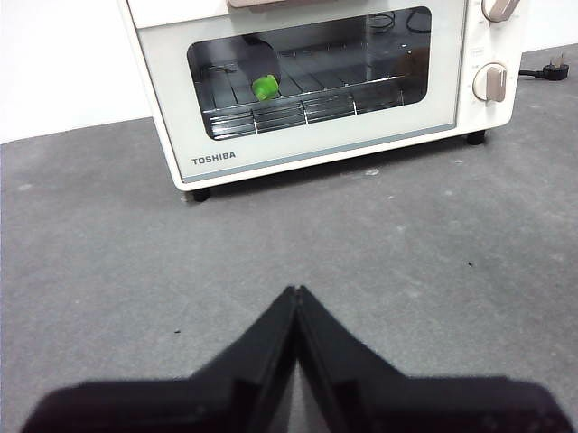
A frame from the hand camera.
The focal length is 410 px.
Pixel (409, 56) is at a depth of 15.5 inches.
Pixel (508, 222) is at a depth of 13.7 inches.
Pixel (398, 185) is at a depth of 16.5 inches.
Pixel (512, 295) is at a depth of 11.0 inches.
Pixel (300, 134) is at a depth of 16.0 inches.
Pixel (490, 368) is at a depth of 9.3 inches.
